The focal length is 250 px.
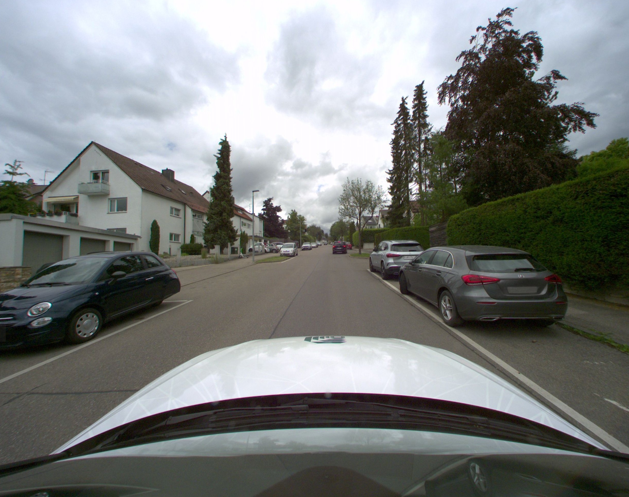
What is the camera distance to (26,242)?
11355mm

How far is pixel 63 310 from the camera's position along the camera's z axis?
414 centimetres

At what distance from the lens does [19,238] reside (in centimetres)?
1056

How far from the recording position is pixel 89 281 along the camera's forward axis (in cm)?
471

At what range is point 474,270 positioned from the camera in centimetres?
411

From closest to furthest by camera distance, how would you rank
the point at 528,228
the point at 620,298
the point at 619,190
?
the point at 619,190 < the point at 620,298 < the point at 528,228

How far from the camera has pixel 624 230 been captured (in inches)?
174

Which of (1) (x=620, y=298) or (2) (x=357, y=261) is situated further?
(2) (x=357, y=261)

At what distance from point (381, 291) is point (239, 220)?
45.2 meters

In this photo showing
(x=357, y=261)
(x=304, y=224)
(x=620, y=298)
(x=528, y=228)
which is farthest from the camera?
(x=304, y=224)

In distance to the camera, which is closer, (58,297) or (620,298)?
(58,297)

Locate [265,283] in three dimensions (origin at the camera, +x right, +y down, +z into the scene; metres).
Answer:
(-1.91, 1.36, 9.88)

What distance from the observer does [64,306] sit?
163 inches

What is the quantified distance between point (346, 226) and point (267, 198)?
2564cm

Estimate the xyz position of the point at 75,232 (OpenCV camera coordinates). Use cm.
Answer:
(-1282, -85, 1377)

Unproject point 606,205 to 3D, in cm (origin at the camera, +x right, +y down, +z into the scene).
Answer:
(571, -82, 466)

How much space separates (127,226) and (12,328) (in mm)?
22503

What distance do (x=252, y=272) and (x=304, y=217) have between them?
188 ft

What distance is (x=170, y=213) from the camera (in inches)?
1045

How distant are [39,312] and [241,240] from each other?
1122 inches

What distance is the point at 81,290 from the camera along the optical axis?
446cm

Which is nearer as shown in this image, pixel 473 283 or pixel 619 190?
pixel 473 283

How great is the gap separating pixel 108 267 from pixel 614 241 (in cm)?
1084
